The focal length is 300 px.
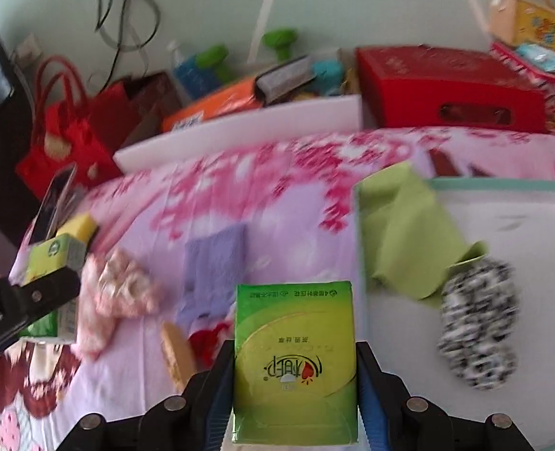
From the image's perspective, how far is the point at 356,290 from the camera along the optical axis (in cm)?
21.8

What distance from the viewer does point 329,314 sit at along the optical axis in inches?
4.11

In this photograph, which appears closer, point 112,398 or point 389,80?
point 112,398

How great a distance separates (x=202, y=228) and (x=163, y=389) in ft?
0.551

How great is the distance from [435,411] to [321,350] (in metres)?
0.047

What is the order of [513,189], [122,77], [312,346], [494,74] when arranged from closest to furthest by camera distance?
[312,346] → [513,189] → [494,74] → [122,77]

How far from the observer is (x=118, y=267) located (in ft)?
0.852

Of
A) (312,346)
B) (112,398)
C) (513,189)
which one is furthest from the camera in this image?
(513,189)

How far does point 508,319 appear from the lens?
12.0 centimetres

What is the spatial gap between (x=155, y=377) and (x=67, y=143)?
50.9 cm

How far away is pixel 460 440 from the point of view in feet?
0.173

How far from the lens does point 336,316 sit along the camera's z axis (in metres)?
0.104

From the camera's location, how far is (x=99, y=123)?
43.3 centimetres

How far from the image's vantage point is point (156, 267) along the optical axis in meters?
0.287

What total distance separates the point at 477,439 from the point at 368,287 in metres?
0.157

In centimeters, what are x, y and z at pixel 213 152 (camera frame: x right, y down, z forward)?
(-9.8, -11.4, 44.1)

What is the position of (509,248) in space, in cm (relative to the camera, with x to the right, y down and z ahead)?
(20.2, 1.2, 20.0)

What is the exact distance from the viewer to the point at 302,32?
0.563m

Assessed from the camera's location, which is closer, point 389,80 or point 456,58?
point 389,80

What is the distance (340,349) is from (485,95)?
0.495 metres

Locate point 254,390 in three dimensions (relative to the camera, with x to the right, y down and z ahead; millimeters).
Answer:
(-9, 59, 93)

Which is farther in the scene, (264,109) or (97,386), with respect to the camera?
(264,109)

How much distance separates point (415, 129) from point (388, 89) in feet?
0.298
